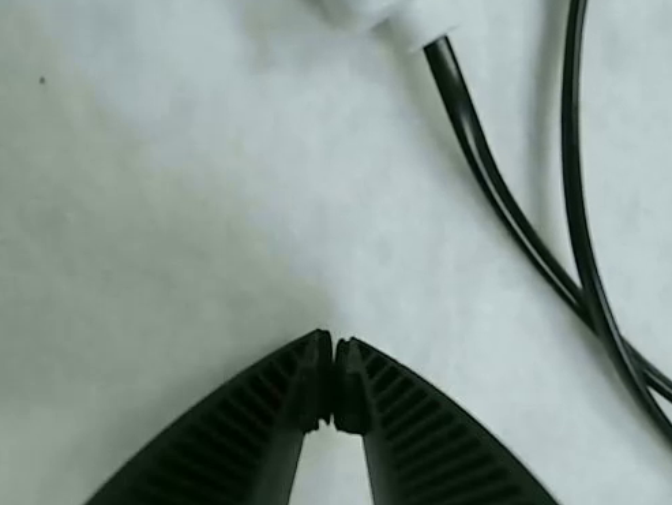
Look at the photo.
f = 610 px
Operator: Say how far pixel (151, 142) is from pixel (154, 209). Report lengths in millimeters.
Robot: Approximately 13 mm
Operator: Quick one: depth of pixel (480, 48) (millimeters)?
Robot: Approximately 131 mm
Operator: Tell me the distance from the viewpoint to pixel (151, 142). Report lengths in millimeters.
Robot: Approximately 126 mm
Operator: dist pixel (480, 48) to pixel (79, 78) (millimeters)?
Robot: Approximately 81 mm
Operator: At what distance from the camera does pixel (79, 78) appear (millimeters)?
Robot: Approximately 123 mm
